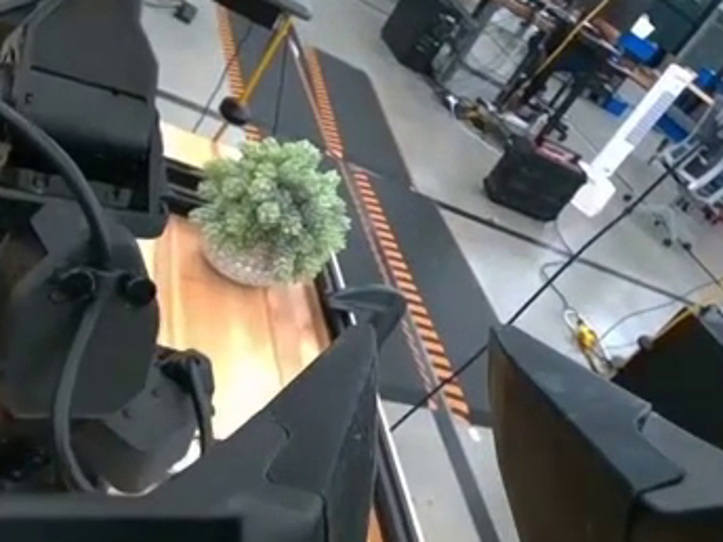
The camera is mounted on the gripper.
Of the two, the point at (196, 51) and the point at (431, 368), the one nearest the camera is the point at (431, 368).
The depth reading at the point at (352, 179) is 3.05 meters.
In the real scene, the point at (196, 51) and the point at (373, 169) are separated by 1.01 meters, point to point.
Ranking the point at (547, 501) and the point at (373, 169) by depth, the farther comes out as the point at (373, 169).
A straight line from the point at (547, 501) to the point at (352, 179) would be 3.00 meters long.
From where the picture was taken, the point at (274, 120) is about 3.02 meters away.
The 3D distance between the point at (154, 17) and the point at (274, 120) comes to 0.84 meters.
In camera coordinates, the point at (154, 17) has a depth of 3.22 meters.
